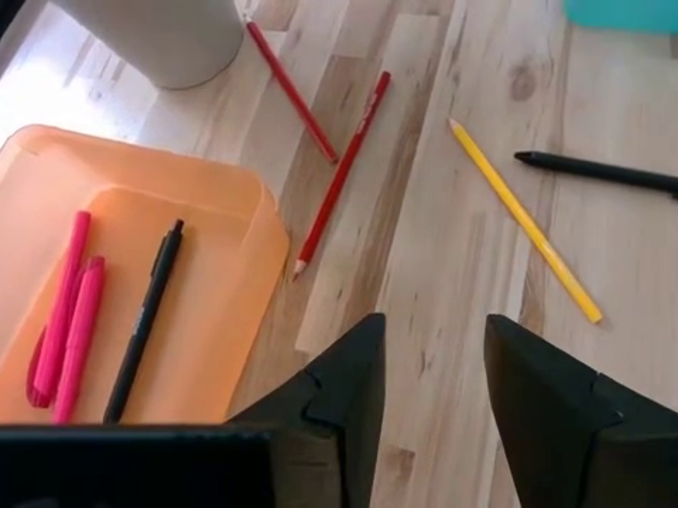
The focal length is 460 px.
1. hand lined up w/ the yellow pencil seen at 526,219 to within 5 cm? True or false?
false
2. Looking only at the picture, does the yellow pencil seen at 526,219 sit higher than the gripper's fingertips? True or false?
true
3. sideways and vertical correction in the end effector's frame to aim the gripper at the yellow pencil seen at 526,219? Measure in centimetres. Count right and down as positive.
(7.0, 2.2)
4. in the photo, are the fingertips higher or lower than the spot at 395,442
higher
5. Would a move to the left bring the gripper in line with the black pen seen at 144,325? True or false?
true
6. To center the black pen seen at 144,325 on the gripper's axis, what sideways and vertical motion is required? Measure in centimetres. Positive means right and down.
(-18.0, 8.9)
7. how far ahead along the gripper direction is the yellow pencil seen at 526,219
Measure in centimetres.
19.1
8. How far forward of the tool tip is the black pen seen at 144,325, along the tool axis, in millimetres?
170
